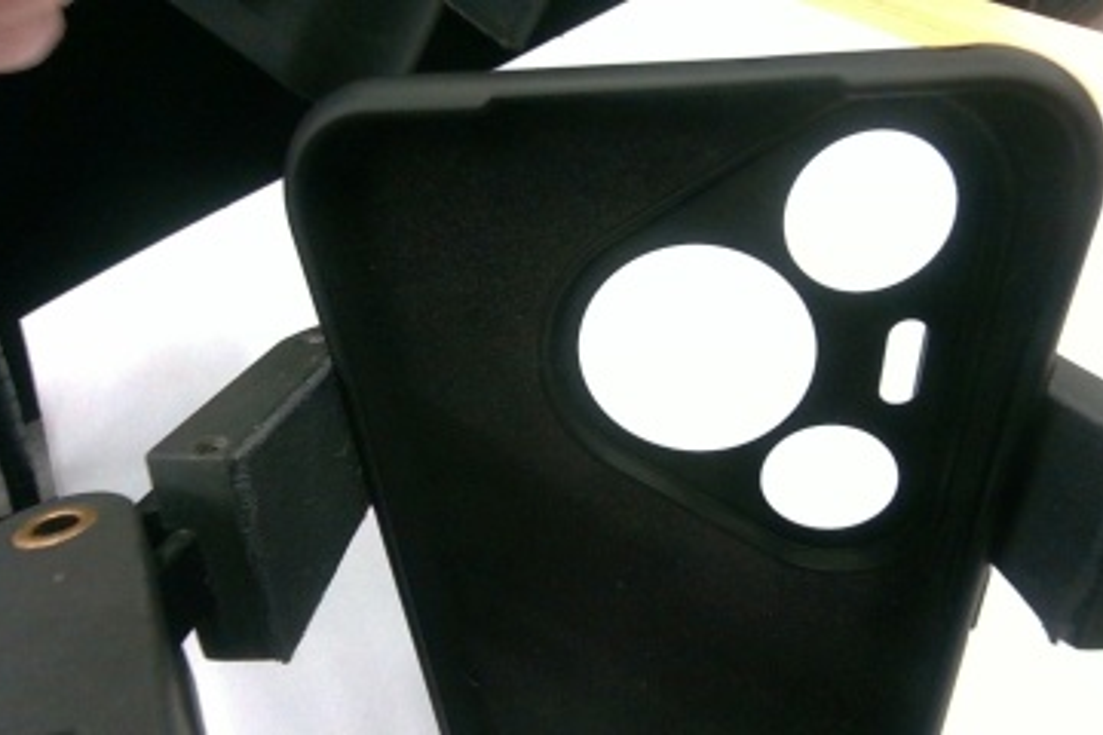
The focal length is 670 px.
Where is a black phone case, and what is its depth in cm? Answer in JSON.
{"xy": [629, 604], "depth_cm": 9.2}
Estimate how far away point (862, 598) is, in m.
0.086
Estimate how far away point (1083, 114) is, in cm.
6.2
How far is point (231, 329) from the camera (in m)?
0.338
